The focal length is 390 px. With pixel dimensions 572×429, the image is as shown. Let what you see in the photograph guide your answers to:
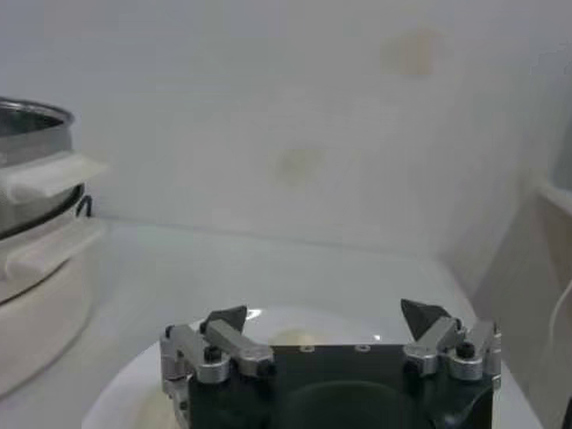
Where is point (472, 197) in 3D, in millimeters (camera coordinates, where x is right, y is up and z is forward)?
(306, 28, 612)

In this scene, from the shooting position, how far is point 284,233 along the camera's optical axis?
2.150ft

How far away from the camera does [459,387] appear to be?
0.137 meters

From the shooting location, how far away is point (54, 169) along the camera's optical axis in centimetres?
33.6

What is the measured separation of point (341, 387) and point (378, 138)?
50.8 cm

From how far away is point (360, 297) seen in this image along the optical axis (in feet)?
1.914

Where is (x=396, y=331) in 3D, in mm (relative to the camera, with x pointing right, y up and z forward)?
(152, -161, 516)

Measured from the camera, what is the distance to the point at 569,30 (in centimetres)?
52.3

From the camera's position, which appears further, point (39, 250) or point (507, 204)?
point (507, 204)

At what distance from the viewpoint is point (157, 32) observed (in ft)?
1.873

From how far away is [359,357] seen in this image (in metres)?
0.155

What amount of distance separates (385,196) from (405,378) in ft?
1.650

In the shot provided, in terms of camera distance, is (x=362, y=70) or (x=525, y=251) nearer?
(x=362, y=70)

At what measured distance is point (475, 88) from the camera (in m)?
0.558

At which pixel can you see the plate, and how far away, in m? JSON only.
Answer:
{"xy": [126, 396], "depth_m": 0.348}

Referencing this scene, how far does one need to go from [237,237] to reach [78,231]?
311 millimetres

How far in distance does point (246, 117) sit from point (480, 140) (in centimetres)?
36.6

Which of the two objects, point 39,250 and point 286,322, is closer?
point 39,250
